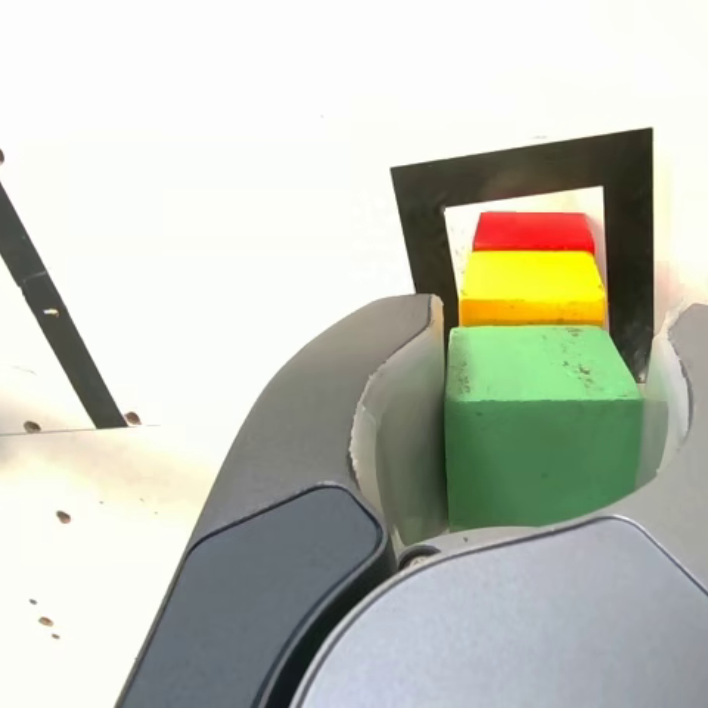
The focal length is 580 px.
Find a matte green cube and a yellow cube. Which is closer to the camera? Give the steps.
Matte green cube: pixel (539, 404), depth ~ 11.1 cm
Yellow cube: pixel (509, 286), depth ~ 16.1 cm
Compare the depths: 11.1 < 16.1
Answer: matte green cube
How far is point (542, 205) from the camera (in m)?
0.223
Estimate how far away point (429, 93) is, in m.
0.209
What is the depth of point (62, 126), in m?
0.232
